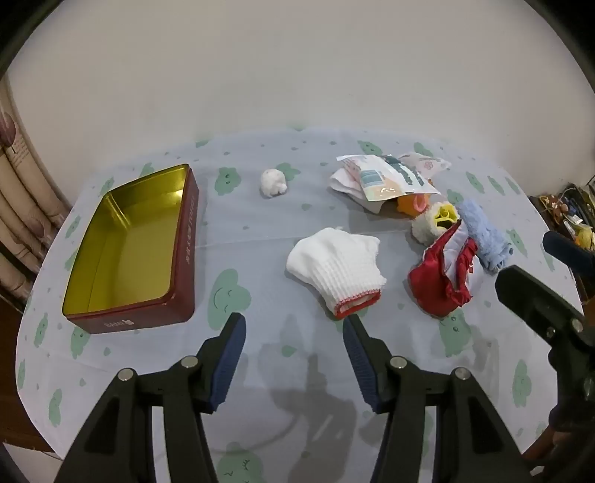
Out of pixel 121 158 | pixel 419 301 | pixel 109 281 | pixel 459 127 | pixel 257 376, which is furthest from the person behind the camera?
pixel 121 158

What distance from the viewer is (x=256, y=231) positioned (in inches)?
11.49

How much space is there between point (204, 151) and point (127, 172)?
8.11 inches

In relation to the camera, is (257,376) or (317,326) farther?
(317,326)

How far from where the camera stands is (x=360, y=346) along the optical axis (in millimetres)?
90

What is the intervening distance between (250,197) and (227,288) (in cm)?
14.6

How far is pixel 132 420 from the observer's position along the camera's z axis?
0.044 metres

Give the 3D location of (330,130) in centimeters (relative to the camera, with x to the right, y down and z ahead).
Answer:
(7.9, -26.6, 42.1)

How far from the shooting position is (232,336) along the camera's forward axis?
0.094 m

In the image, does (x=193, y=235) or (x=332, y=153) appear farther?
(x=332, y=153)

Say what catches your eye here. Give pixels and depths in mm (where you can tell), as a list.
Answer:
- small white cotton ball (273,182): 305 mm
- open red tin (130,249): 287 mm
- white knit glove (334,267): 219 mm
- dark shelf (569,212)

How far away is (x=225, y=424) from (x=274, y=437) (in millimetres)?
47

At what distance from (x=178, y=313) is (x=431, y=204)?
388mm

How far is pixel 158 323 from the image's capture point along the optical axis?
0.707 feet

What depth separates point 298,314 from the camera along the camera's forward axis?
23.2cm

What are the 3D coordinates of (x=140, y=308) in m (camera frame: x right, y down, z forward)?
(-0.153, 0.051, 0.189)

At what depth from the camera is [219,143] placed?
416mm

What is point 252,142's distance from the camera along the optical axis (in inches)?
16.11
